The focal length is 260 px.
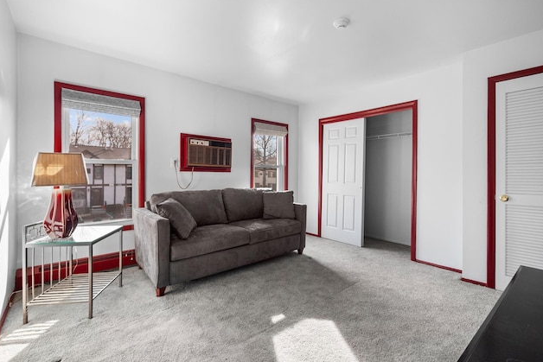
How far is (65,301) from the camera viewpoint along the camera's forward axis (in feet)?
6.82

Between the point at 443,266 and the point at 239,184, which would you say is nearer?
the point at 443,266

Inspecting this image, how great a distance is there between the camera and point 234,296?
8.18 feet

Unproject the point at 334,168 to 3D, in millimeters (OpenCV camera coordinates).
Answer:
(1117, -230, 4714)

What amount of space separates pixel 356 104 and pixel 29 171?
4.34m

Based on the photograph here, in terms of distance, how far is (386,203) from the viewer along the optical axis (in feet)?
15.7

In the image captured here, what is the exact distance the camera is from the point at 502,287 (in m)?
2.65

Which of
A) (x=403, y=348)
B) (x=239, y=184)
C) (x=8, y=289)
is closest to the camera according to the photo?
(x=403, y=348)

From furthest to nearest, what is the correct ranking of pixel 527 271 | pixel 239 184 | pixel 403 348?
pixel 239 184, pixel 403 348, pixel 527 271

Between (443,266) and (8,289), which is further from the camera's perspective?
(443,266)

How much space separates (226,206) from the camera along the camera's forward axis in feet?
12.2

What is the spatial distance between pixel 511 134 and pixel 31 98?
190 inches

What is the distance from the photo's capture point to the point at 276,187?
5.12 metres

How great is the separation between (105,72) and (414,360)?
3970mm

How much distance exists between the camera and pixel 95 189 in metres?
3.16

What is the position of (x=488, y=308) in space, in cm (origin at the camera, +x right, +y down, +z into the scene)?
(189, 110, 230)

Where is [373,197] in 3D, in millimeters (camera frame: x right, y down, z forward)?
(1927, 312, 5018)

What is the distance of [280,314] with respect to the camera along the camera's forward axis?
218cm

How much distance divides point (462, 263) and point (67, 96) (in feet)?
15.8

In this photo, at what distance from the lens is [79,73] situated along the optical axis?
294 centimetres

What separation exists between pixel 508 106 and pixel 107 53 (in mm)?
4322

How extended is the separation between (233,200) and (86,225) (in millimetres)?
1758

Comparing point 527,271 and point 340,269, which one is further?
point 340,269
